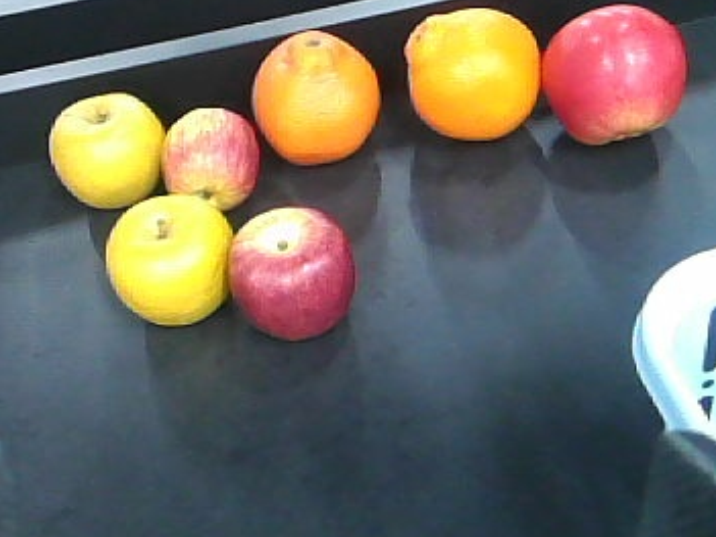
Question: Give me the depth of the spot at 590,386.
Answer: 0.580 m

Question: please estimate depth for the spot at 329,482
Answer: 0.554 m

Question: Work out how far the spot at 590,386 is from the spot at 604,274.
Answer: 0.087 m

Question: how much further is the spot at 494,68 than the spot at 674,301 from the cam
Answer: 0.245 m

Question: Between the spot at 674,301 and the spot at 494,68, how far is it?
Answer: 0.289 m

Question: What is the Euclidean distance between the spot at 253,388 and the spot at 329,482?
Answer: 0.081 m

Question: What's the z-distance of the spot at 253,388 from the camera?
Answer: 0.603 m

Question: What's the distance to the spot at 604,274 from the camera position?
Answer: 0.635 m

